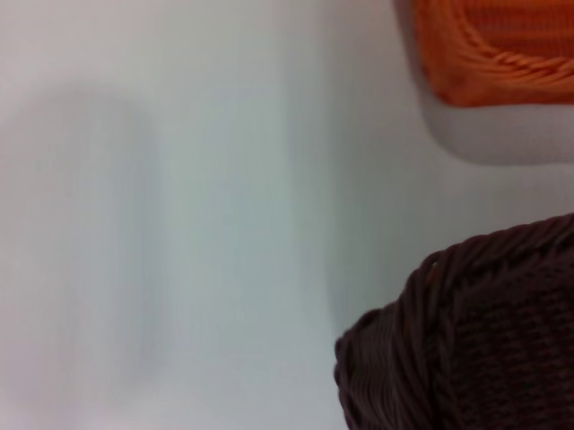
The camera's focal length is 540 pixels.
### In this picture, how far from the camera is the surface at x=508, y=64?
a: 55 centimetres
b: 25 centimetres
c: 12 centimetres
b

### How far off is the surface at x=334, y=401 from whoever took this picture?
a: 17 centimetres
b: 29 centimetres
b

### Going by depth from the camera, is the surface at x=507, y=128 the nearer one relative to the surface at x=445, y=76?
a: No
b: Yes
a

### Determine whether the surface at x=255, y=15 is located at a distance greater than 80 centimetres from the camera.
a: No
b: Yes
a

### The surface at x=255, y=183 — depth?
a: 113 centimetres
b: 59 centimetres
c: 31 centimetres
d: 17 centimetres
c

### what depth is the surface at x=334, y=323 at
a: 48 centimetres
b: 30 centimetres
b

